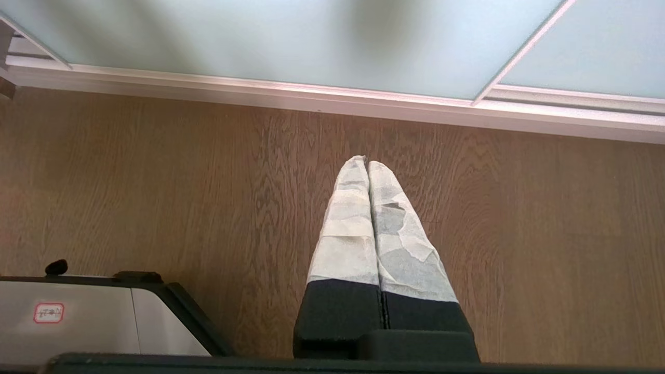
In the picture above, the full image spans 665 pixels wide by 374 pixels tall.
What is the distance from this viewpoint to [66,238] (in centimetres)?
65.4

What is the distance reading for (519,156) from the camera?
2.352 feet

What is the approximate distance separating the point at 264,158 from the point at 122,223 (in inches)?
12.25

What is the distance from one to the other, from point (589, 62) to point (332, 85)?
1.367 ft

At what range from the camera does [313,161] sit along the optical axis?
0.70m

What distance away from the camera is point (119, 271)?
646mm

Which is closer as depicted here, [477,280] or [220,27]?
[220,27]

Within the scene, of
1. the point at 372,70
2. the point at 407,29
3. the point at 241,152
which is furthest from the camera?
the point at 241,152

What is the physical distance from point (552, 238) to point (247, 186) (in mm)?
642

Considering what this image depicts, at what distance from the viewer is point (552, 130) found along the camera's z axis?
719 mm

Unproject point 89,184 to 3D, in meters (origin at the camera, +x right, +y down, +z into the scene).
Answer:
(-0.505, -0.008, 0.677)

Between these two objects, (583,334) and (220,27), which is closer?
(220,27)

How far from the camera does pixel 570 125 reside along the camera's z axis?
70.1cm

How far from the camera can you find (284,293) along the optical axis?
649mm

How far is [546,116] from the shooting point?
26.66 inches

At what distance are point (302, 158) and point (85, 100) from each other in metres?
0.49

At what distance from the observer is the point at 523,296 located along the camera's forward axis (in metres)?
0.67

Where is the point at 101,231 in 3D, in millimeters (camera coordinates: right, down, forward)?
(-468, 87, 659)

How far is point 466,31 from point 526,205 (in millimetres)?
410

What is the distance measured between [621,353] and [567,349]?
0.11 meters

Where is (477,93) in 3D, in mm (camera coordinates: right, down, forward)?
(266, -177, 624)

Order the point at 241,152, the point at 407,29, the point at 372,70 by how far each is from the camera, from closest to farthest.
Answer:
the point at 407,29
the point at 372,70
the point at 241,152

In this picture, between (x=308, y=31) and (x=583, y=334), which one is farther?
(x=583, y=334)
